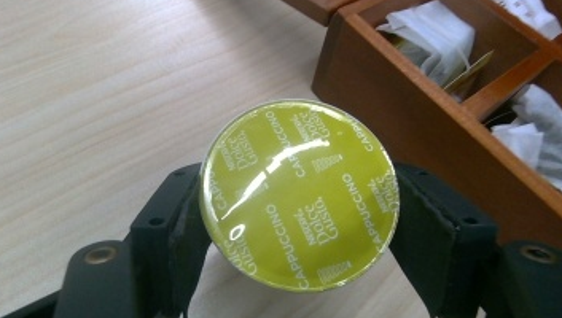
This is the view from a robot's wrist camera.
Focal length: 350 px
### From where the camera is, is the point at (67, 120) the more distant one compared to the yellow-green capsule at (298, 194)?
yes

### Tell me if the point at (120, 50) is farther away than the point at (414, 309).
yes

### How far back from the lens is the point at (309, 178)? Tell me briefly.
The camera is 8.5 cm from the point at (309, 178).

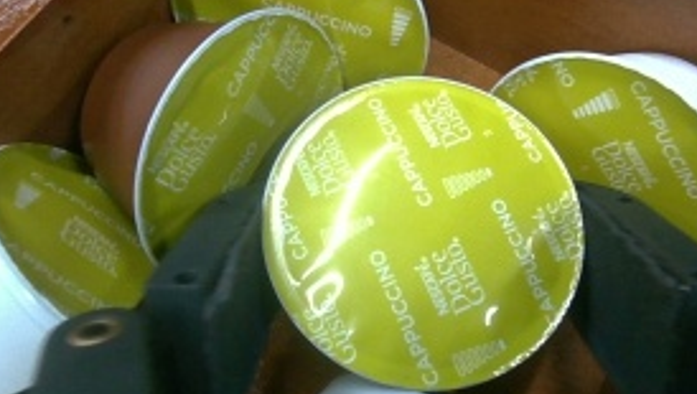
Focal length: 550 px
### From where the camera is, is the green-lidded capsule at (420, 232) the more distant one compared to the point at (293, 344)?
no

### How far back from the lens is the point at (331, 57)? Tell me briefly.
The camera is 11.0 cm from the point at (331, 57).

